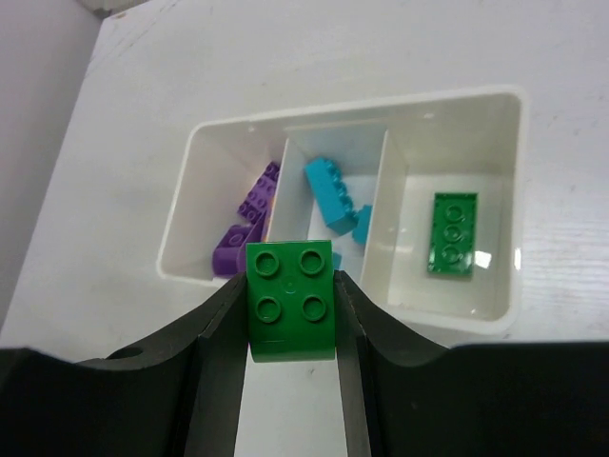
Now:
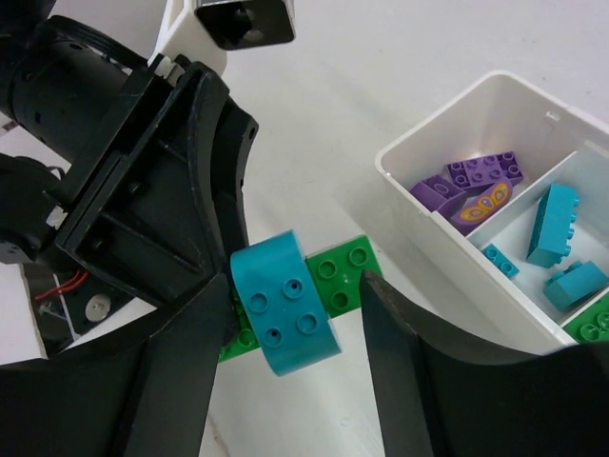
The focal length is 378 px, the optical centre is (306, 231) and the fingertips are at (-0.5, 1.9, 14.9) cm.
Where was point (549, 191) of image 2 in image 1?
[306, 174]
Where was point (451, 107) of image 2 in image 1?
[184, 177]
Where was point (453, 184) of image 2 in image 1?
[247, 224]
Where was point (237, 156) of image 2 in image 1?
out of view
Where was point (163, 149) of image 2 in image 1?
out of view
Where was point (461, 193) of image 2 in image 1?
[251, 230]
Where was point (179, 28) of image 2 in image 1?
out of view
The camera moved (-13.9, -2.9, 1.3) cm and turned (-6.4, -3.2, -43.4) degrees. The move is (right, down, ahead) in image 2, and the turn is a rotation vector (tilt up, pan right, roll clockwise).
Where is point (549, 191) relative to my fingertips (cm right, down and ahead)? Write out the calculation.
Same point in image 1: (306, 174)
Lens distortion: small
Without the rotation = (306, 174) rotated by (6.4, 3.2, 43.4) degrees = (381, 157)
Shift in x = 381 - 549 = -168 px
Pixels from centre = 381 - 306 = 75 px
Depth = (focal length * move right - pixels from centre * move ahead) / shift = (378 * (-13.9) - 75 * 1.3) / (-168) = (-5254.2 - 97.5) / (-168) = -5351.7 / (-168) = 31.9 cm
Right of the camera ~ 20.9 cm
Down from the camera ~ -3.4 cm
Offset = (right, down, depth) - fingertips = (20.9, -3.4, 31.9) - (-0.5, 1.9, 14.9) = (21.4, -5.3, 17.0) cm
Would closing now pinch that exact spot? no
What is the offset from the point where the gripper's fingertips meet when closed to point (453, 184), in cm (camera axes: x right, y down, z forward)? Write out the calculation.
Same point in image 1: (247, 224)
Lens distortion: small
Without the rotation = (247, 224) rotated by (6.4, 3.2, 43.4) degrees = (302, 154)
Shift in x = 302 - 453 = -151 px
Pixels from centre = 302 - 306 = -4 px
Depth = (focal length * move right - pixels from centre * move ahead) / shift = (378 * (-13.9) - (-4) * 1.3) / (-151) = (-5254.2 - (-5.2)) / (-151) = -5249 / (-151) = 34.8 cm
Right of the camera = (x - centre x) * depth / focal length = (453 - 306) * 34.8 / 378 = 13.5 cm
Down from the camera = (y - centre y) * depth / focal length = (184 - 231) * 34.8 / 378 = -4.3 cm
Offset = (right, down, depth) - fingertips = (13.5, -4.3, 34.8) - (-0.5, 1.9, 14.9) = (14.0, -6.2, 19.9) cm
Would closing now pinch that exact spot? no
